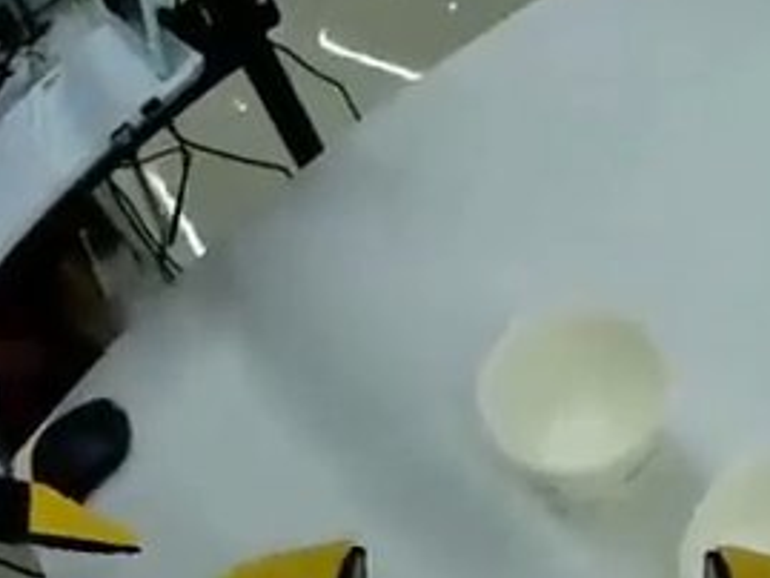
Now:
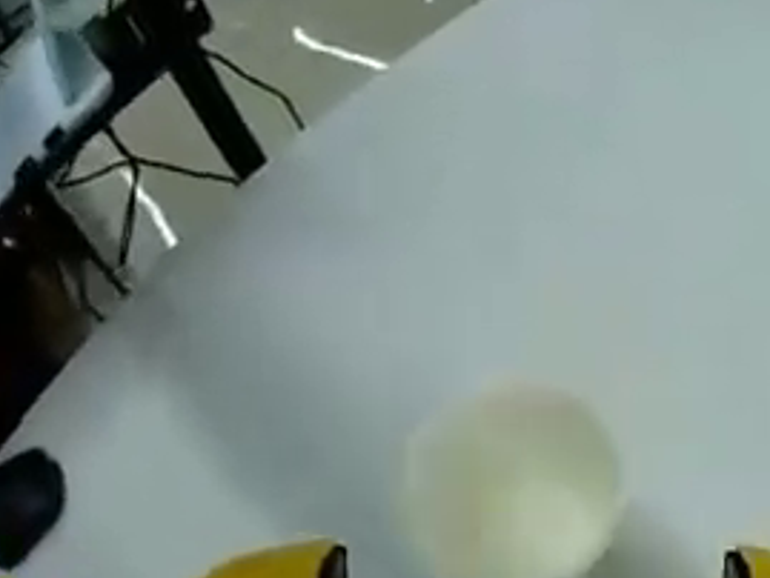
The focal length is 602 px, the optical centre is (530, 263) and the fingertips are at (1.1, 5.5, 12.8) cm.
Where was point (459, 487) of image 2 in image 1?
[530, 385]
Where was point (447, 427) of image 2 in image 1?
[520, 340]
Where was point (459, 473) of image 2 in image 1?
[530, 374]
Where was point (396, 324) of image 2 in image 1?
[454, 286]
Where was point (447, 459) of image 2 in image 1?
[520, 364]
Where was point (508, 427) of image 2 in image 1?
[572, 338]
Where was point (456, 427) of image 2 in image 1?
[528, 340]
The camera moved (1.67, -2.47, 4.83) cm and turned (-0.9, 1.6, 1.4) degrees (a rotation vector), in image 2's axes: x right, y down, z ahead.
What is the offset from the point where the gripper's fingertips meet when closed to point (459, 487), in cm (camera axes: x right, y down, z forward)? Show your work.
Match in image 1: (530, 385)
Lens distortion: too large to triangulate
Depth ≈ 18.0 cm
Right of the camera ≈ -2.3 cm
Down from the camera ≈ 7.1 cm
Offset = (right, down, depth) - fingertips = (-2.3, 7.1, 18.0) - (1.1, 5.5, 12.8) = (-3.4, 1.6, 5.2) cm
Is that point where the fingertips would close? no
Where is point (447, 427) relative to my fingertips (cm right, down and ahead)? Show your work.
Match in image 1: (520, 340)
Lens distortion: small
Without the rotation = (520, 340) rotated by (0.9, -1.6, -1.4) degrees = (505, 331)
Parallax in y = 331 - 427 = -96 px
Pixels from centre = 331 - 263 = 68 px
Depth = (focal length * move down - pixels from centre * move ahead) / parallax = (602 * (-2.47) - 68 * 4.83) / (-96) = (-1486.94 - 328.44) / (-96) = -1815.38 / (-96) = 18.9 cm
Right of the camera = (x - centre x) * depth / focal length = (447 - 530) * 18.9 / 602 = -2.6 cm
Down from the camera = (y - centre y) * depth / focal length = (427 - 263) * 18.9 / 602 = 5.1 cm
Offset = (right, down, depth) - fingertips = (-2.6, 5.1, 18.9) - (1.1, 5.5, 12.8) = (-3.7, -0.4, 6.1) cm
Is that point where the fingertips would close? no
